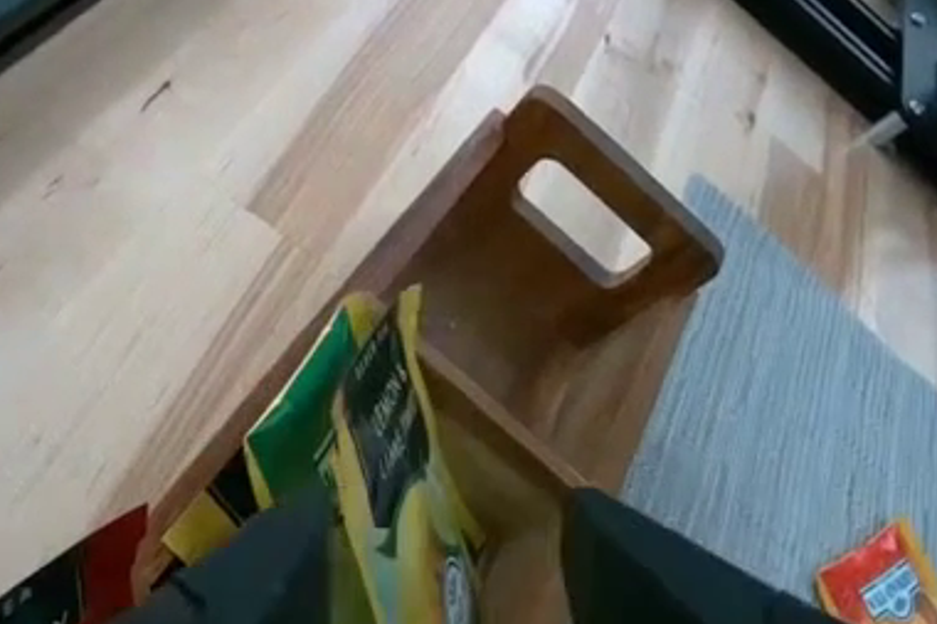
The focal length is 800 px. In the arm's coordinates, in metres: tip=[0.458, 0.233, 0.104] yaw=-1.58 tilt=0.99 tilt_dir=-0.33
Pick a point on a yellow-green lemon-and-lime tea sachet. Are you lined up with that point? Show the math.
Yellow-green lemon-and-lime tea sachet: at (400, 516)
Spot straight below the gripper: (379, 589)
Offset right in the picture ≈ 0.004 m
Offset up in the picture ≈ 0.014 m
Picture right, in the arm's axes = (cos(yaw), sin(yaw)) = (cos(-1.58), sin(-1.58)) = (-0.009, -1.000)
Picture up, in the arm's axes = (-sin(yaw), cos(yaw)) = (1.000, -0.009)
Move = offset right · picture right + offset up · picture up = 0.004 · (-0.009, -1.000) + 0.014 · (1.000, -0.009) = (0.014, -0.004) m
Target = tip + move = (0.458, 0.233) + (0.014, -0.004) = (0.472, 0.229) m
Length of the move = √(0.014² + (-0.004)²) = 0.015 m
Lined up (within 0.02 m)? 0.015 < 0.02, so yes
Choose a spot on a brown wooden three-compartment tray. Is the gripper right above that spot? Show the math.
Brown wooden three-compartment tray: at (588, 368)
Spot straight below the gripper: (379, 589)
Offset right in the picture ≈ 0.077 m
Offset up in the picture ≈ 0.084 m
Picture right, in the arm's axes = (cos(yaw), sin(yaw)) = (cos(-1.58), sin(-1.58)) = (-0.009, -1.000)
Picture up, in the arm's axes = (-sin(yaw), cos(yaw)) = (1.000, -0.009)
Move = offset right · picture right + offset up · picture up = 0.077 · (-0.009, -1.000) + 0.084 · (1.000, -0.009) = (0.083, -0.078) m
Target = tip + move = (0.458, 0.233) + (0.083, -0.078) = (0.541, 0.155) m
Length of the move = √(0.083² + (-0.078)²) = 0.114 m
Lined up (within 0.02 m)? 0.114 ≥ 0.02, so no
